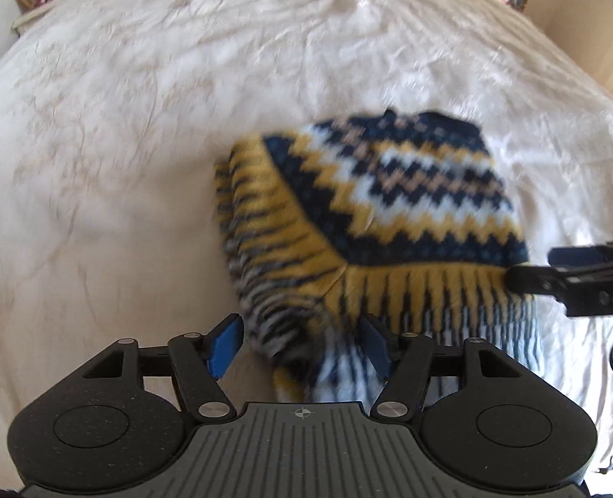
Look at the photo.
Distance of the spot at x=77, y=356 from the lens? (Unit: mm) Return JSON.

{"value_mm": 139}

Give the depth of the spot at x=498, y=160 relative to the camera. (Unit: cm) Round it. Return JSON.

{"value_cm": 28}

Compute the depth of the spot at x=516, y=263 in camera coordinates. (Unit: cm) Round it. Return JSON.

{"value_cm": 17}

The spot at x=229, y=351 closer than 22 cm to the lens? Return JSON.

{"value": true}

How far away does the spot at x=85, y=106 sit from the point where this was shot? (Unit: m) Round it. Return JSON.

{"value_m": 0.23}

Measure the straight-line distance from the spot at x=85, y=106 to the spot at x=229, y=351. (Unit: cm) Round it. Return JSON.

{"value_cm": 31}

